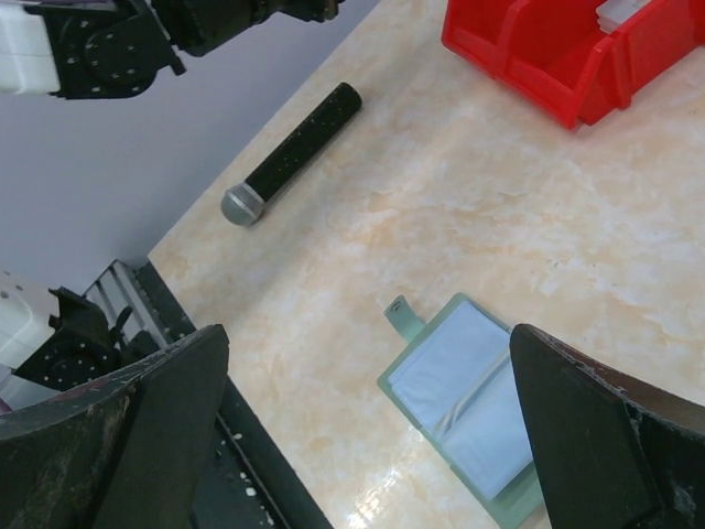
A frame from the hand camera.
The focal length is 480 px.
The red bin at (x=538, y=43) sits 43.5 centimetres from the gripper's fingertips.
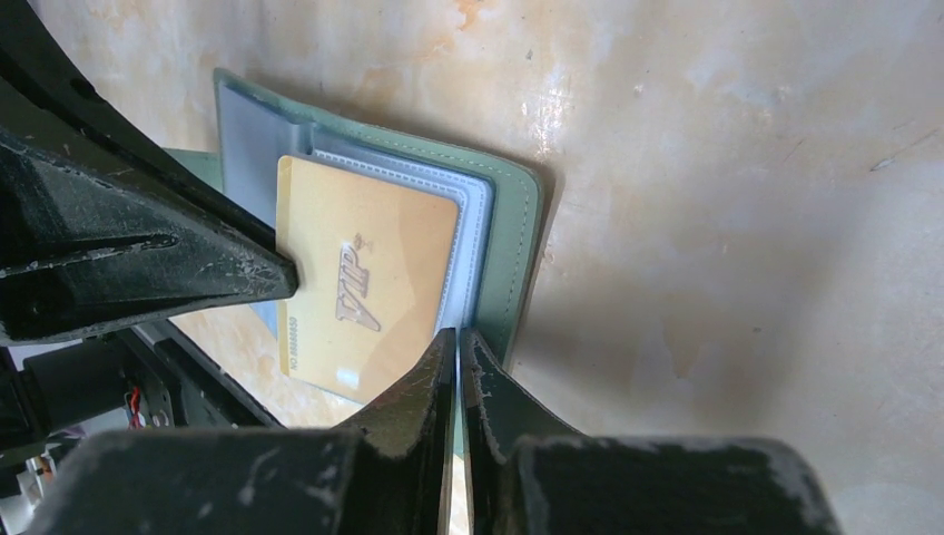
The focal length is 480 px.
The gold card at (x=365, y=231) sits 4.3 centimetres from the gripper's fingertips.
